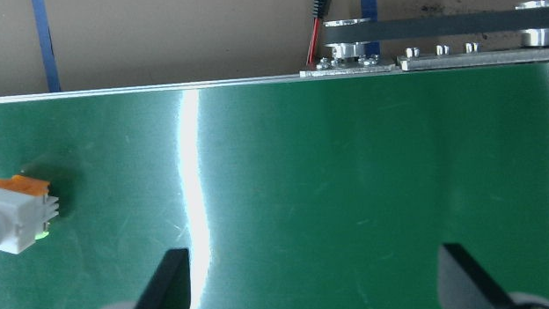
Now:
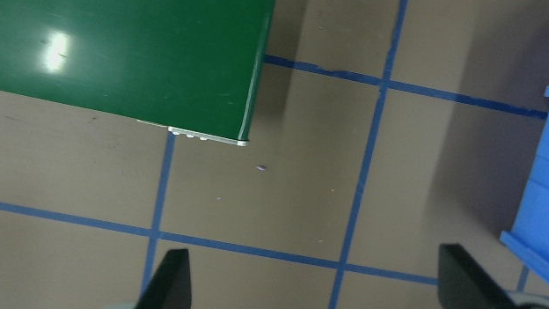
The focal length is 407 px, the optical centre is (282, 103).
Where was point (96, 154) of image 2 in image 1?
out of view
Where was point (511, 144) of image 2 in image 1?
out of view
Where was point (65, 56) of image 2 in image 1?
[216, 251]
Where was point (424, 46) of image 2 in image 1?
out of view
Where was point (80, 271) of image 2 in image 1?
out of view
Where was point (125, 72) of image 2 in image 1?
[316, 258]
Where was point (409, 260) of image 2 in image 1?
out of view
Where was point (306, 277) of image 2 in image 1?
out of view
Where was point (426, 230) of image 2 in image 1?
out of view
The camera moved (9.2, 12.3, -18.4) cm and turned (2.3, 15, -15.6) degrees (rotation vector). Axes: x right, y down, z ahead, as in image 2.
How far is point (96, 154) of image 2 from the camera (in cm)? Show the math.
Match in image 1: out of view, so can't triangulate
Depth ≈ 48.7 cm
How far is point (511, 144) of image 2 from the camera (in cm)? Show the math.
Match in image 1: out of view, so can't triangulate
Depth ≈ 50.8 cm
